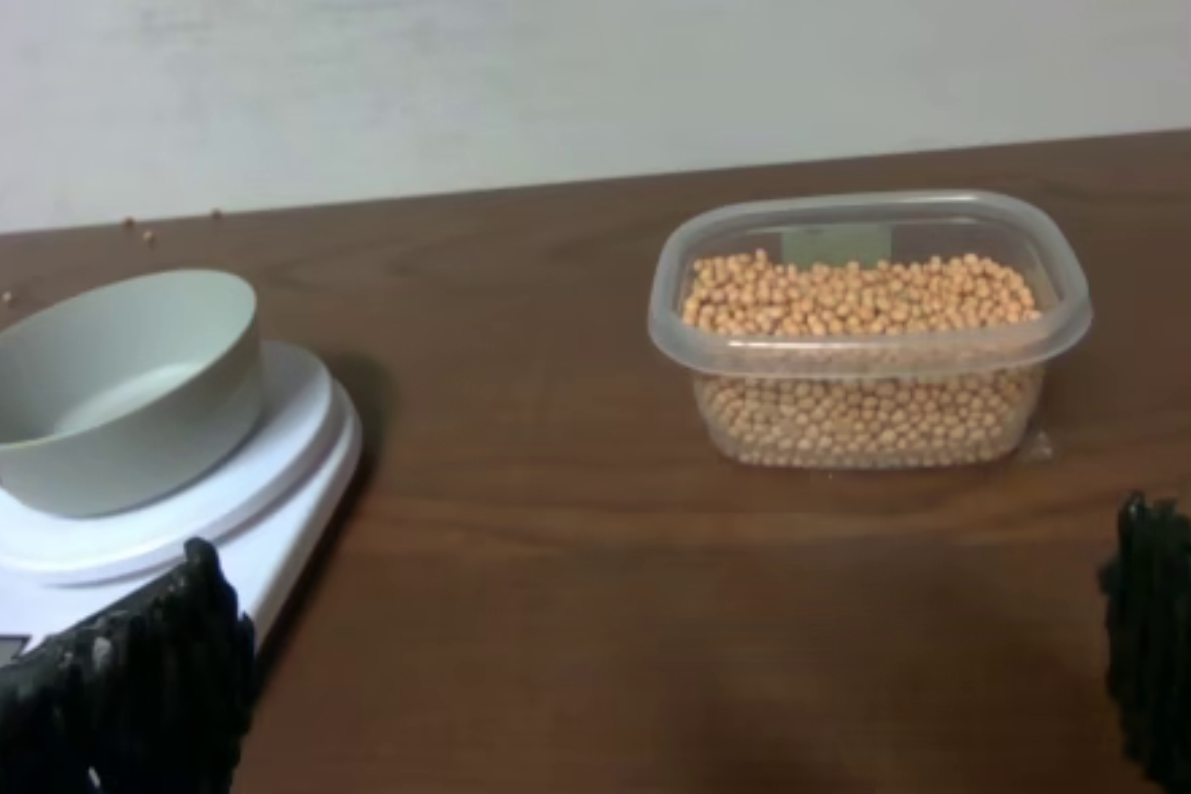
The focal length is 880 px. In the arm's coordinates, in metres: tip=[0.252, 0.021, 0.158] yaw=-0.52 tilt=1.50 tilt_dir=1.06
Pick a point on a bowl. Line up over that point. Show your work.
Bowl: at (98, 428)
Spot straight below the gripper: below the picture
Gap right in the picture ~ -0.197 m
Gap up in the picture ~ 0.166 m
Picture right, in the arm's axes = (cos(yaw), sin(yaw)) = (cos(-0.52), sin(-0.52)) = (0.868, -0.497)
Picture up, in the arm's axes = (-sin(yaw), cos(yaw)) = (0.497, 0.868)
Move = gap right * picture right + gap up * picture up = -0.197 * (0.868, -0.497) + 0.166 * (0.497, 0.868) = (-0.088, 0.242) m
Target = tip + move = (0.252, 0.021) + (-0.088, 0.242) = (0.164, 0.263) m
Distance to move = sqrt((-0.088)**2 + 0.242**2) = 0.258 m
Lined up before the move (within 0.02 m)? 0.258 >= 0.02, so no
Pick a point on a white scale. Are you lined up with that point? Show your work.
White scale: at (31, 568)
Spot straight below the gripper: below the picture
Gap right in the picture ~ -0.240 m
Gap up in the picture ~ 0.157 m
Picture right, in the arm's axes = (cos(yaw), sin(yaw)) = (cos(-0.52), sin(-0.52)) = (0.868, -0.497)
Picture up, in the arm's axes = (-sin(yaw), cos(yaw)) = (0.497, 0.868)
Move = gap right * picture right + gap up * picture up = -0.240 * (0.868, -0.497) + 0.157 * (0.497, 0.868) = (-0.130, 0.256) m
Target = tip + move = (0.252, 0.021) + (-0.130, 0.256) = (0.122, 0.277) m
Distance to move = sqrt((-0.130)**2 + 0.256**2) = 0.287 m
Lined up (within 0.02 m)? 0.287 >= 0.02, so no
